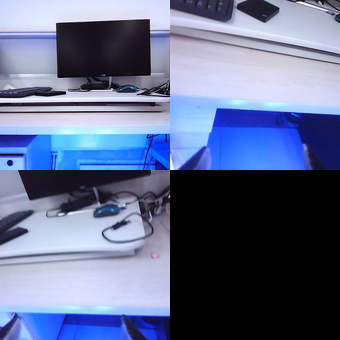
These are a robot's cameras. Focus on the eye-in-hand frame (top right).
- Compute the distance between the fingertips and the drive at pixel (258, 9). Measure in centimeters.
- roughly 42.9 centimeters
